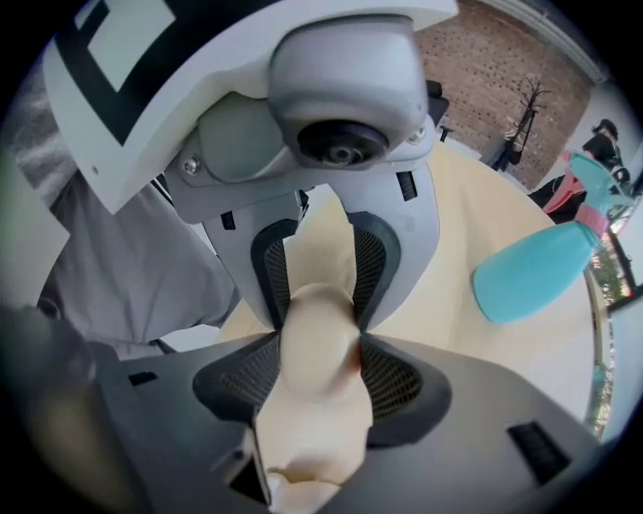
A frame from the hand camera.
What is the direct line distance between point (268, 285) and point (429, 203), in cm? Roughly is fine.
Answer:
12
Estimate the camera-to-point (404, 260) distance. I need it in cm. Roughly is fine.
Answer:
10
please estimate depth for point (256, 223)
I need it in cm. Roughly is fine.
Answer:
9
